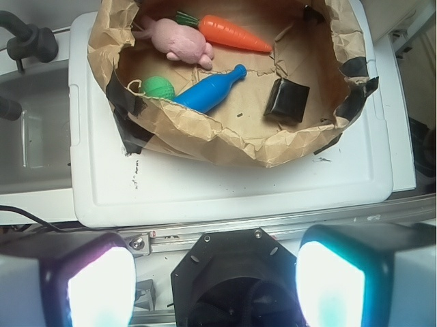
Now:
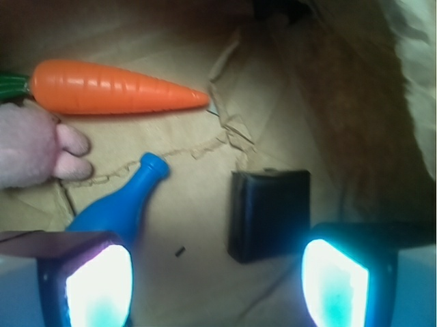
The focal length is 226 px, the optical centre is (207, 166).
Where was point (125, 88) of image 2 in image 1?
[239, 35]
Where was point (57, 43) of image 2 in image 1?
[211, 9]
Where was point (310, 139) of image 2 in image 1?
[316, 81]
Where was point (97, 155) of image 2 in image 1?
[215, 62]
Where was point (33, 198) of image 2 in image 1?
[182, 72]
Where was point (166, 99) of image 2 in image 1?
[254, 43]
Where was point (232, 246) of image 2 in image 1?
[266, 110]
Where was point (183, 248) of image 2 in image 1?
[241, 113]
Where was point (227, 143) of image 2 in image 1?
[274, 72]
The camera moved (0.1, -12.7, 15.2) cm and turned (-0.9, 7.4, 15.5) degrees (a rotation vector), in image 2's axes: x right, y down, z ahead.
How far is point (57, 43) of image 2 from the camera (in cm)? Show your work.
Match in image 1: (211, 9)
Lens distortion: too large to triangulate
Depth ≈ 12.3 cm
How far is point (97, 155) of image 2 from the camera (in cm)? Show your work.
Match in image 1: (215, 62)
Lens distortion: small
With the camera's turn undone = (215, 62) rotated by (0.9, -7.4, -15.5) degrees = (157, 62)
Disparity in y = 62 − 155 = -93 px
Pixels from centre = 62 − 166 = -104 px
Depth = (focal length × move down − pixels from centre × move ahead) ÷ disparity = (226 × (-12.7) − (-104) × 15.2) ÷ (-93) = (-2870.2 − (-1580.8)) ÷ (-93) = -1289.4 ÷ (-93) = 13.9 cm
